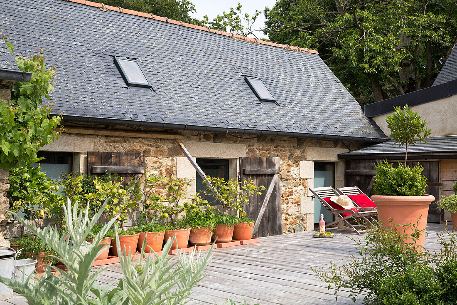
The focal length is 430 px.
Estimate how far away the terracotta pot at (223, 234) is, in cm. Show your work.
Endpoints: (213, 234), (232, 234)
Actual size ≈ 32.3 cm
Size in pixels = 232 − 213 = 19 px
Distance = focal length × actual size ÷ size in pixels = 430 × 32.3 ÷ 19 = 731.0 cm
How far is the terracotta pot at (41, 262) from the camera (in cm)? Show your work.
Endpoints: (43, 251), (43, 273)
Actual size ≈ 23.7 cm
Size in pixels = 273 − 251 = 22 px
Distance = focal length × actual size ÷ size in pixels = 430 × 23.7 ÷ 22 = 463.2 cm
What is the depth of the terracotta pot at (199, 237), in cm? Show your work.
Endpoints: (189, 236), (211, 236)
Actual size ≈ 34.7 cm
Size in pixels = 211 − 189 = 22 px
Distance = focal length × actual size ÷ size in pixels = 430 × 34.7 ÷ 22 = 678.2 cm
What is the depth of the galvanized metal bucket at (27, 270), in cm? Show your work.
Endpoints: (21, 259), (21, 281)
Actual size ≈ 22.0 cm
Size in pixels = 281 − 259 = 22 px
Distance = focal length × actual size ÷ size in pixels = 430 × 22.0 ÷ 22 = 430.0 cm
